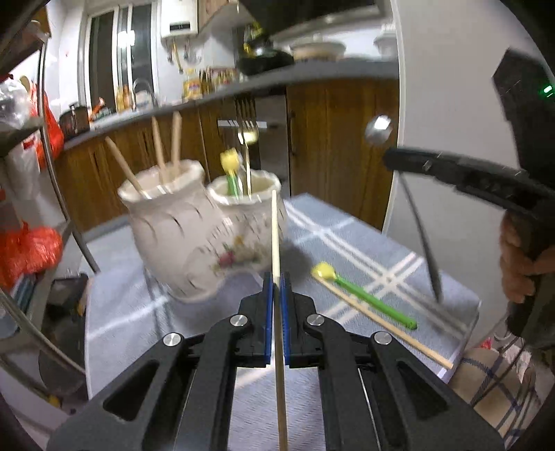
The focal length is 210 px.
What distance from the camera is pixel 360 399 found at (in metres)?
0.04

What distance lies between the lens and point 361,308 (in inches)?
7.66

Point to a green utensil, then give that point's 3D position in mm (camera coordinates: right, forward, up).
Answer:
(368,298), at (99, 202, -75)

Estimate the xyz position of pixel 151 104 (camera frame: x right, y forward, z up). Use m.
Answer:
(-1.099, 1.434, 1.091)

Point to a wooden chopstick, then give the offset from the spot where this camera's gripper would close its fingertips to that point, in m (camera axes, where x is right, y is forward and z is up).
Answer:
(275,235), offset (0.001, 0.022, 0.029)

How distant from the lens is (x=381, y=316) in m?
0.18

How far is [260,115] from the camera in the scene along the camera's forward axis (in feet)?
2.44

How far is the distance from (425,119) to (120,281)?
19.22 inches

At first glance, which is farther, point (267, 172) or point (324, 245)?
point (267, 172)

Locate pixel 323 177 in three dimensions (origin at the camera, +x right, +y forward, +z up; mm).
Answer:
(144, 601, 146)

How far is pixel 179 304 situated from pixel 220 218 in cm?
11.0

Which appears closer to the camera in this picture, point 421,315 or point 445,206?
point 421,315

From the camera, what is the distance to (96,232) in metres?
1.24

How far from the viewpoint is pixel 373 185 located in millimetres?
466

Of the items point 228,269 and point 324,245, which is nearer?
point 228,269

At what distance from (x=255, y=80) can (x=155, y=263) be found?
28.75 inches

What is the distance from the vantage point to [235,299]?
220 millimetres

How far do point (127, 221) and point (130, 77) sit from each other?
4.697ft

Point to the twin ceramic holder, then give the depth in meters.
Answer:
[180, 249], 0.171 meters

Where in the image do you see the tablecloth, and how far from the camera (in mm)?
[347, 239], 295 mm

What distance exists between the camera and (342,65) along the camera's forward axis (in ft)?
1.16
